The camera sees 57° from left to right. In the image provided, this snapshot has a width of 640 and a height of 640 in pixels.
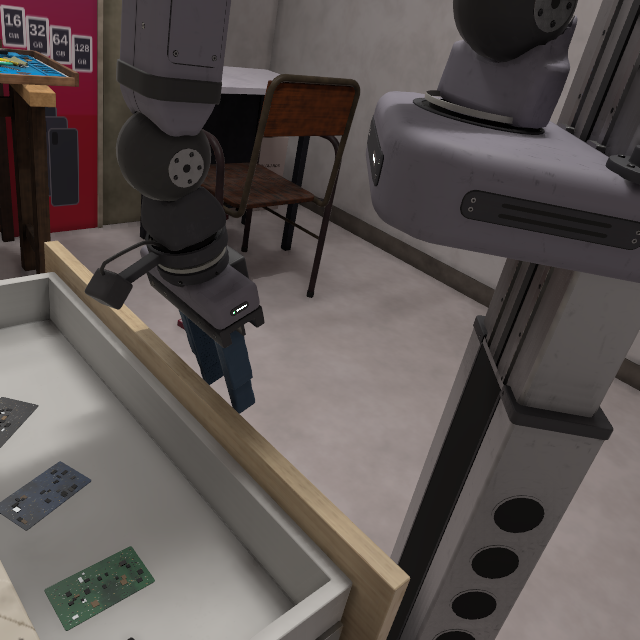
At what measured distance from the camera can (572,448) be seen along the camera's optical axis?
63.8 centimetres

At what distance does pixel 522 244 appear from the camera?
1.485ft

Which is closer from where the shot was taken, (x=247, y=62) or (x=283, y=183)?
(x=283, y=183)

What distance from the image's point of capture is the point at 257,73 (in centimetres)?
253.7

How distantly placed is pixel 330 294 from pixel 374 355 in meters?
0.46

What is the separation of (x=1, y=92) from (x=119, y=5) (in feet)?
1.87

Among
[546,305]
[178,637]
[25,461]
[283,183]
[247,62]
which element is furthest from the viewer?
[247,62]

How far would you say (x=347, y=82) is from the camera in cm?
188.8

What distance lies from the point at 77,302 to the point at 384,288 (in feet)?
6.72

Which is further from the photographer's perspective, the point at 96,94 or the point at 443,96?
the point at 96,94

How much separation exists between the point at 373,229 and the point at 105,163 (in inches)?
52.44

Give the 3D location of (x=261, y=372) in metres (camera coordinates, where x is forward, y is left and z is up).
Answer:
(1.907, 0.190, -0.171)

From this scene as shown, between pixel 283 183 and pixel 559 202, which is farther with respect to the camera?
pixel 283 183

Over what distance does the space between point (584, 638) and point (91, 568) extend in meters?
1.22

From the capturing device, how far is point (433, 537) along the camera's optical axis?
32.19 inches

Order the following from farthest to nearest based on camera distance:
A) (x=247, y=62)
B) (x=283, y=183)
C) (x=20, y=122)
1. (x=247, y=62)
2. (x=283, y=183)
3. (x=20, y=122)

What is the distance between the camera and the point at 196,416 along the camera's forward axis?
544 mm

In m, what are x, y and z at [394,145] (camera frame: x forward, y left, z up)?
(0.457, -0.058, 0.136)

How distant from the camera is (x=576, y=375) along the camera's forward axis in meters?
0.61

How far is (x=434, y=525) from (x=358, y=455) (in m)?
0.83

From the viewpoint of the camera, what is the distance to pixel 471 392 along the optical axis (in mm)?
769

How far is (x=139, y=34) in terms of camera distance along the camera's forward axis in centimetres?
39.5

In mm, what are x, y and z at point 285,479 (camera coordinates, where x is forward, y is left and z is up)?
(462, 27, -126)
